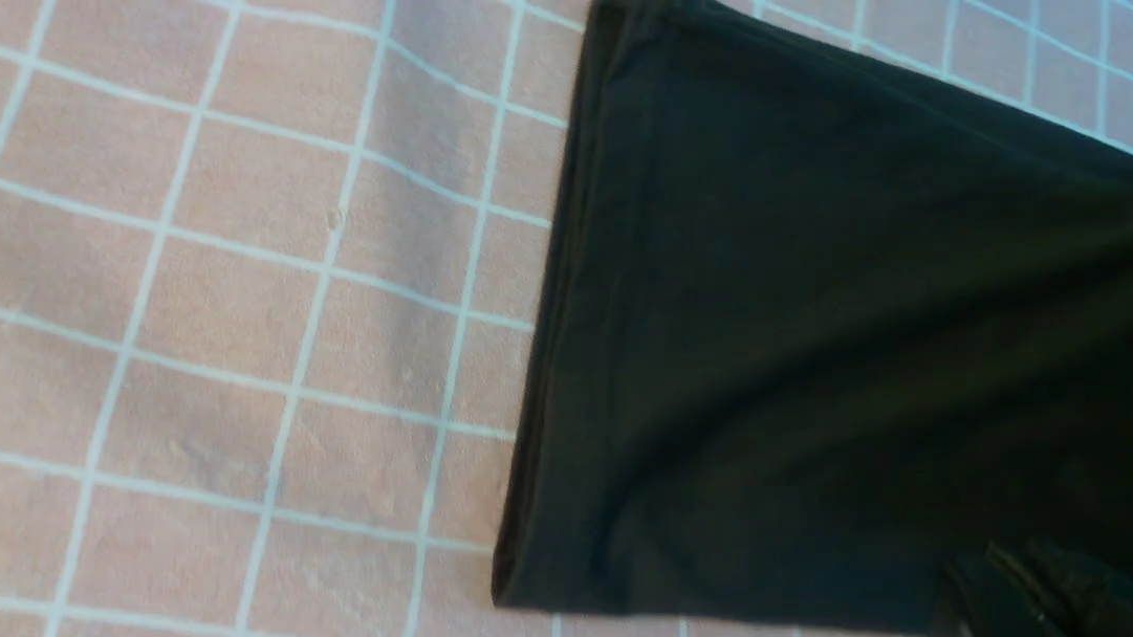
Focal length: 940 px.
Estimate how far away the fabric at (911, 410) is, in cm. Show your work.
True size: about 23.4 cm
Opposite edges: (895, 630), (936, 81)
Size in the image = sqrt((936 - 895)^2 + (630 - 81)^2) = 551 px
Distance = focal length * true size / size in the image = 940 * 23.4 / 551 = 39.9 cm
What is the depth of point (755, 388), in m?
0.35
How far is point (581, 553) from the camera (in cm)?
31.1
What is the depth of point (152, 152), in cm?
28.9
